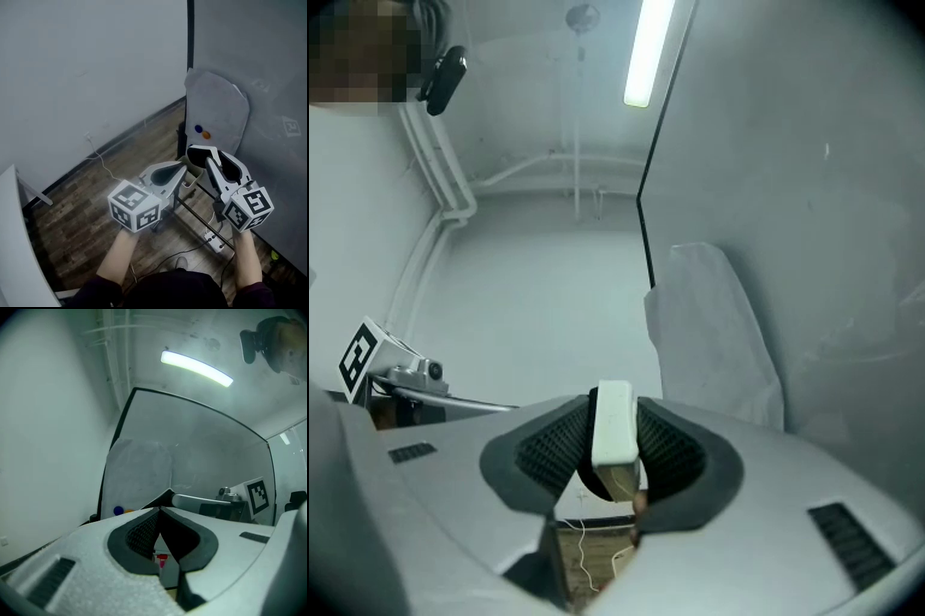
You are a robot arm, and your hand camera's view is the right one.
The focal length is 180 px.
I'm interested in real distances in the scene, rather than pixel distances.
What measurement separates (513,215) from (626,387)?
249.5 cm

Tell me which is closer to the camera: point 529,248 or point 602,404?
point 602,404

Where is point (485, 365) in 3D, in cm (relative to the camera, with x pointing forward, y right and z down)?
(127.8, -109.7, 48.1)

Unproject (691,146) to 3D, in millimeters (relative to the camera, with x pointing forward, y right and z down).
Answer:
(189, 102, -218)

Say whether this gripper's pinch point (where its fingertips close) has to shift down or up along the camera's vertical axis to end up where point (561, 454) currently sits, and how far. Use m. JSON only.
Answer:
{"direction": "down", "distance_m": 0.019}

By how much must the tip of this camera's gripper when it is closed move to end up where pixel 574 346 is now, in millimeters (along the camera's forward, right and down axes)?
(1362, -342, 273)

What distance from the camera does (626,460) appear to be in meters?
0.077

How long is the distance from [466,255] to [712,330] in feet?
7.664

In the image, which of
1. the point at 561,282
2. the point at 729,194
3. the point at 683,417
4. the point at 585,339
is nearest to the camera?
the point at 683,417

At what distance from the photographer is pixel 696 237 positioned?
0.204 metres

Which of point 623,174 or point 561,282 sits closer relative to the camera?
point 561,282

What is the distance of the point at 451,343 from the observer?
1.276 m

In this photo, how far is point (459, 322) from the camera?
1.357 meters

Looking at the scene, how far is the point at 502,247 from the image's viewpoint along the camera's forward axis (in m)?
1.717

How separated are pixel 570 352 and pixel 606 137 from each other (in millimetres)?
2273

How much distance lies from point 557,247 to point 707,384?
6.349 ft

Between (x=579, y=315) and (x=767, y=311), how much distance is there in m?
1.533

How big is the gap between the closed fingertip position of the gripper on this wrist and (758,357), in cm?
11.8

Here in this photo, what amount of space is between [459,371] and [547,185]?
2199 millimetres

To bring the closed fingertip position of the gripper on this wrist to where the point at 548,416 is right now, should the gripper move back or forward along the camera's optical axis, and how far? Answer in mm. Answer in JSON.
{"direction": "back", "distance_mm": 33}

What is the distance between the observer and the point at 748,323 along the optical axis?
0.408 feet

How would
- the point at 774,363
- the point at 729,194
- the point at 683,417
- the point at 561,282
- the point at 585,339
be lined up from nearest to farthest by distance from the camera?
the point at 683,417, the point at 774,363, the point at 729,194, the point at 585,339, the point at 561,282

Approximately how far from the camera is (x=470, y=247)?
165.5 cm

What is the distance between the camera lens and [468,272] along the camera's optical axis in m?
1.545

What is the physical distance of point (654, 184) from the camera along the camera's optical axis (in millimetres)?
332

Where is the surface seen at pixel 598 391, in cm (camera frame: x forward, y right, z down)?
(11.5, -1.2, 5.6)
